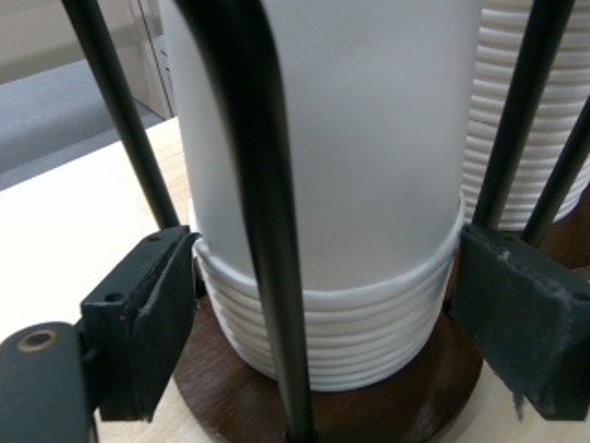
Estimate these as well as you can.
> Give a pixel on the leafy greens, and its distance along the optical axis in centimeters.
I'd need a view that shows the leafy greens, and this one doesn't.
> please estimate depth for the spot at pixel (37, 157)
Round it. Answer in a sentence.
The camera is 142 centimetres from the spot at pixel (37, 157).
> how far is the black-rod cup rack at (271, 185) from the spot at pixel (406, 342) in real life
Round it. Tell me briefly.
About 8 centimetres apart.
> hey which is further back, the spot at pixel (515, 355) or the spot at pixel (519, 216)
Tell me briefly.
Farther: the spot at pixel (519, 216)
